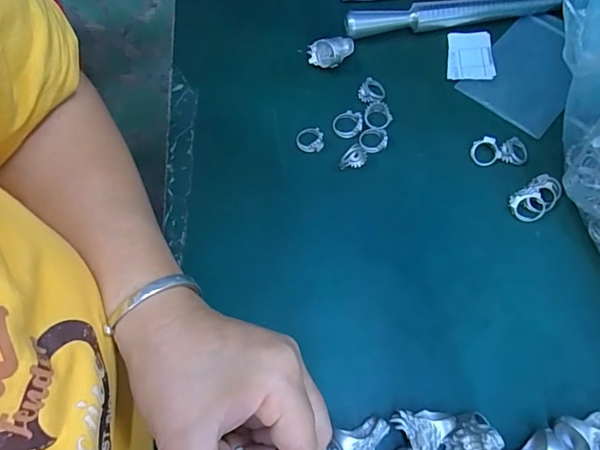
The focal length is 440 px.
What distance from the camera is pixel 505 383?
280mm

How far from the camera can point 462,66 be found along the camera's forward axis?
37.0 centimetres

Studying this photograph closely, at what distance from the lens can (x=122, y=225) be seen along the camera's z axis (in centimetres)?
23.2

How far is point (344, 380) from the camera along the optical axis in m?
0.28

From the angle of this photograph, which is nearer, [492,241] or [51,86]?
[51,86]

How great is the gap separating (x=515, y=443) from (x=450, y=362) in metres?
0.06

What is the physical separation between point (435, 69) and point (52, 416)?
362 mm

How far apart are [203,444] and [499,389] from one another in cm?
19.3

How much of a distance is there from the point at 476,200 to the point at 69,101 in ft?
0.92

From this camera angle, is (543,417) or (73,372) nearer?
(73,372)

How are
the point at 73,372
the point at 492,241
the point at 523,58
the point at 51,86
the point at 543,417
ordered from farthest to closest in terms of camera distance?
1. the point at 523,58
2. the point at 492,241
3. the point at 543,417
4. the point at 51,86
5. the point at 73,372

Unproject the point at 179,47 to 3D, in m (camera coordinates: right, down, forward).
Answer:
(-0.108, -0.159, 0.391)

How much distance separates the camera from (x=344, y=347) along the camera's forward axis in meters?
0.29

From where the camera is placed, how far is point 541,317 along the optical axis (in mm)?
296

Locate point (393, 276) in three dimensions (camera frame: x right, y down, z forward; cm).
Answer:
(6.5, 3.6, 30.6)

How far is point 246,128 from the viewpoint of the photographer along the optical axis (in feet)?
1.17

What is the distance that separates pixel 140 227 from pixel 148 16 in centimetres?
142.4

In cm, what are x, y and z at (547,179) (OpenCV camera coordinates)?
(18.3, -3.4, 32.3)

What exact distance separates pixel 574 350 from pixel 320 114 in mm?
248

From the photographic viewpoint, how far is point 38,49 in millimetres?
214

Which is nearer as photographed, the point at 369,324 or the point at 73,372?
the point at 73,372

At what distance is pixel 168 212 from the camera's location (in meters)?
0.33

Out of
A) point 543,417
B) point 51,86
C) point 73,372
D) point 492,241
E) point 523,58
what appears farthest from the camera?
point 523,58
